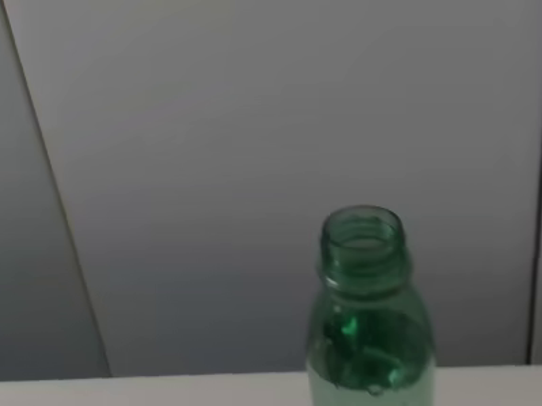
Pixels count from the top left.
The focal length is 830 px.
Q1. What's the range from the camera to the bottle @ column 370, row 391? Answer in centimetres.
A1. I'd estimate 38.1 cm.

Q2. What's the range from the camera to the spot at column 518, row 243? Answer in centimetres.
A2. 74.8 cm.

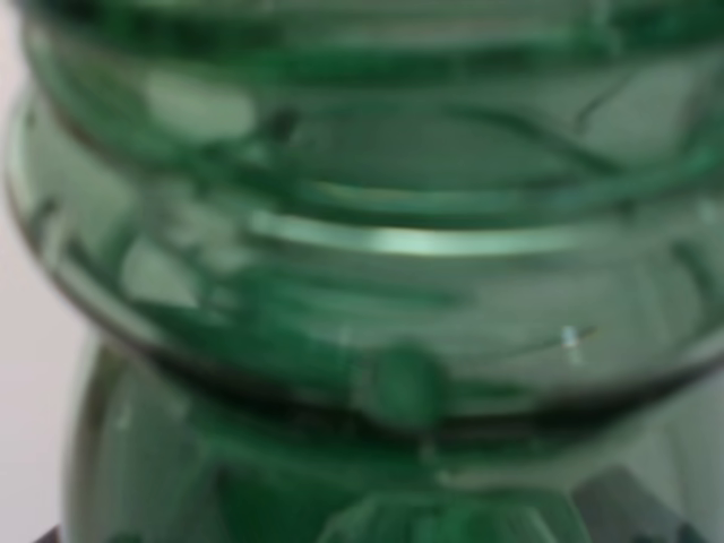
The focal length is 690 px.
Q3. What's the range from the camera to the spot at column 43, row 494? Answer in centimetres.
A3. I'd estimate 23.6 cm.

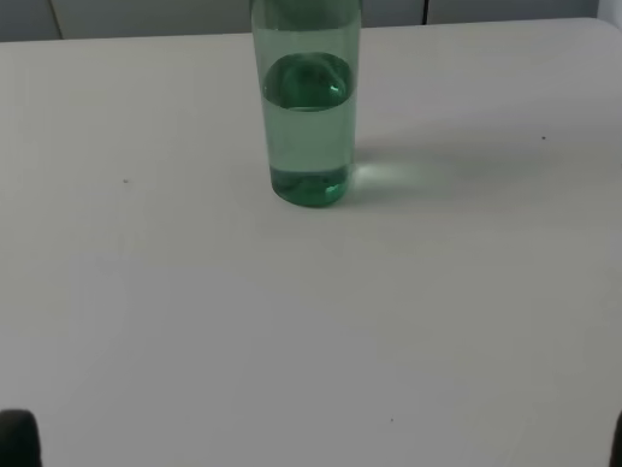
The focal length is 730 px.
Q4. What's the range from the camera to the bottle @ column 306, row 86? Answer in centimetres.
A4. I'd estimate 44.5 cm.

